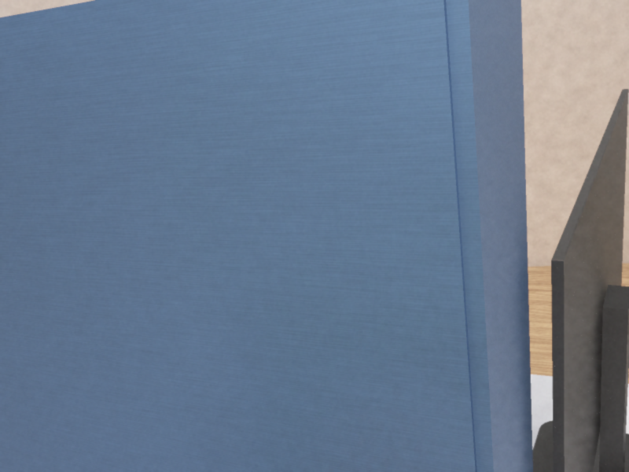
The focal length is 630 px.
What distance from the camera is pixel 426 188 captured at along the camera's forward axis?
277 mm

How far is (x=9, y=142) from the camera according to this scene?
37.6cm

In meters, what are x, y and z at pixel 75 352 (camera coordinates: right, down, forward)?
(-0.165, 0.080, 0.431)

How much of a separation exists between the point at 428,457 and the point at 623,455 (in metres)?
0.529

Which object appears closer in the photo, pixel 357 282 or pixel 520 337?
pixel 357 282

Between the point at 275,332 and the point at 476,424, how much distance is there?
0.381 feet

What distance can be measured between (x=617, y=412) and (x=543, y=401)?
0.863 ft

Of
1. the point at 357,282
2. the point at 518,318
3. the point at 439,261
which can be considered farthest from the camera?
the point at 518,318

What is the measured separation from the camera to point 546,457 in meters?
0.852

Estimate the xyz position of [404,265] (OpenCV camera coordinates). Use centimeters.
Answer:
(4.3, 1.4, 29.7)

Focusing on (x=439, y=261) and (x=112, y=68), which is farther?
(x=112, y=68)

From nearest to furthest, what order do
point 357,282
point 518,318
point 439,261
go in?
point 439,261
point 357,282
point 518,318

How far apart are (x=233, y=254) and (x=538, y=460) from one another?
2.247ft

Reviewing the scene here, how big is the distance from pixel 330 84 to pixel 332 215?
6.3 cm

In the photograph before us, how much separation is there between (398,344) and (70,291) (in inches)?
8.73

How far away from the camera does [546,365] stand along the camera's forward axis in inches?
103.11

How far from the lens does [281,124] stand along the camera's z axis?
0.967 ft

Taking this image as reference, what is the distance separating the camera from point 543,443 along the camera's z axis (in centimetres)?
87.8

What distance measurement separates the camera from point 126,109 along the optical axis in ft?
1.080

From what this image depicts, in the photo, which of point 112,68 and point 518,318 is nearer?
point 112,68

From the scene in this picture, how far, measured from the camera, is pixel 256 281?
339 mm

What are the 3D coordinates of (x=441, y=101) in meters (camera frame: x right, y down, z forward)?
(0.053, -0.056, 0.259)

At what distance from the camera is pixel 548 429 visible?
0.903 meters
